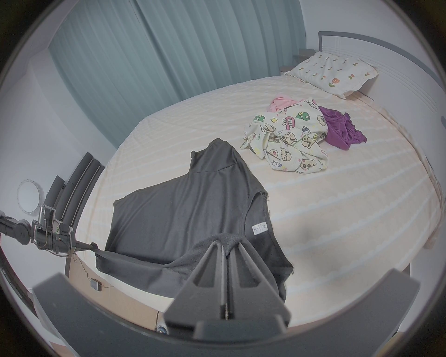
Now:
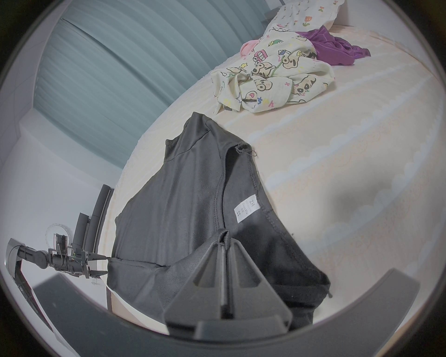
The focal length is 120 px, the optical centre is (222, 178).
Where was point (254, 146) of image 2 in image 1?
[268, 192]
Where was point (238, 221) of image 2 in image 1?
[255, 234]
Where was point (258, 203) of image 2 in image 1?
[267, 227]
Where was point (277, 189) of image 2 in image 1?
[276, 222]
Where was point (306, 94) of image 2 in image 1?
[306, 170]
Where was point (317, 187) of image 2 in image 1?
[295, 226]
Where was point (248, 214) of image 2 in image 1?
[261, 231]
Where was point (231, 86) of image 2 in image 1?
[263, 141]
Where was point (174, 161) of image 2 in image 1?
[201, 175]
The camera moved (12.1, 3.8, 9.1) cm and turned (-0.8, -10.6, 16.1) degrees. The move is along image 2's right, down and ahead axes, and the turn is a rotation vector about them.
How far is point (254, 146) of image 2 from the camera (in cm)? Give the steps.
In image 1: (268, 192)
Lens distortion: small
Without the rotation = (268, 192) rotated by (0.8, 10.6, -16.1) degrees = (298, 174)
Disparity in x = 298 - 254 = 44 px
Pixels from centre = 298 - 222 = 76 px
Depth = (focal length · move right - pixels from centre · move ahead) / disparity = (120 · 12.1 - 76 · 9.1) / 44 = (1452 - 691.6) / 44 = 760.4 / 44 = 17.3 cm
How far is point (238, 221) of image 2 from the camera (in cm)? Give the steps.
In image 1: (255, 234)
Lens distortion: small
Without the rotation = (255, 234) rotated by (0.8, 10.6, -16.1) degrees = (296, 221)
Disparity in x = 296 - 238 = 58 px
Pixels from centre = 296 - 222 = 74 px
Depth = (focal length · move right - pixels from centre · move ahead) / disparity = (120 · 12.1 - 74 · 9.1) / 58 = (1452 - 673.4) / 58 = 778.6 / 58 = 13.4 cm
